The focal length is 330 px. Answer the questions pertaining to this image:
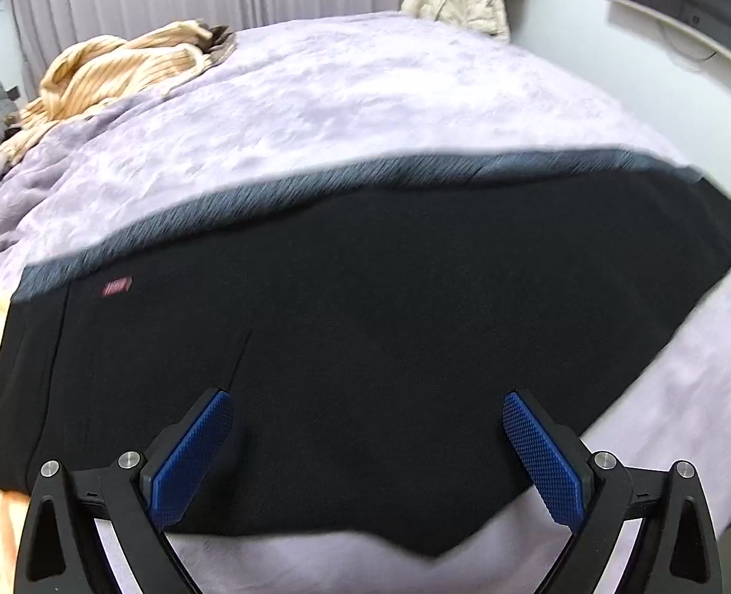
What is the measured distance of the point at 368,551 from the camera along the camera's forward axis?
0.324ft

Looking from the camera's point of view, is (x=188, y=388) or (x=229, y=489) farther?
(x=188, y=388)

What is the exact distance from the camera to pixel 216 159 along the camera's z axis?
0.920ft

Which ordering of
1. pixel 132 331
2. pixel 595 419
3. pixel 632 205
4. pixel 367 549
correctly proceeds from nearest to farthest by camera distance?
pixel 367 549 < pixel 595 419 < pixel 132 331 < pixel 632 205

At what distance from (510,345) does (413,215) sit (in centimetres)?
9.3

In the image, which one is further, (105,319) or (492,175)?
(492,175)

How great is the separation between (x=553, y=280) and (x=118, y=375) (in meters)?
0.243

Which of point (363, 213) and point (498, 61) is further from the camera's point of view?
point (498, 61)

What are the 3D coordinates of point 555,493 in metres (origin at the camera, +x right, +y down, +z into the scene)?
(0.051, 0.053, 0.066)

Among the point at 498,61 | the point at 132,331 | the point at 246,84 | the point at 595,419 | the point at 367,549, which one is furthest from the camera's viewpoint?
the point at 498,61

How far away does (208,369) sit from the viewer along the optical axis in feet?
0.451

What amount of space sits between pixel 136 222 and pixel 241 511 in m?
0.187

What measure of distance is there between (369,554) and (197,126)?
0.433 metres

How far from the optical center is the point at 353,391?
13.1 centimetres

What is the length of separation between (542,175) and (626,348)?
0.144 metres

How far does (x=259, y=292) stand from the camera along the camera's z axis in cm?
16.1

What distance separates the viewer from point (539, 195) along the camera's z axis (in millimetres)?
205

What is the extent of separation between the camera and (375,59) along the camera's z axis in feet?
1.436

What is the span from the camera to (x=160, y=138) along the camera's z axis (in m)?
0.315

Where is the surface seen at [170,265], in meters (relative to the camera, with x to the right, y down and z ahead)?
(-0.116, -0.019, 0.169)

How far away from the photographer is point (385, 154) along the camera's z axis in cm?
26.1

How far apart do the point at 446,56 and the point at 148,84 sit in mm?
644

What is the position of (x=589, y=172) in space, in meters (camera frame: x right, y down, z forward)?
(0.198, -0.110, 0.225)
